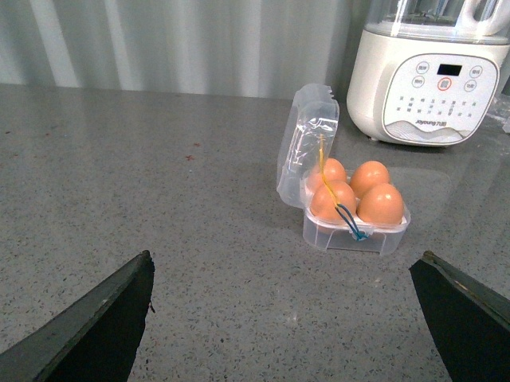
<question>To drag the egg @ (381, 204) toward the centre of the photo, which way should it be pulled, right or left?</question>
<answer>left</answer>
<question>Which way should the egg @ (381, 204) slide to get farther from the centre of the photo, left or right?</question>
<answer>right</answer>
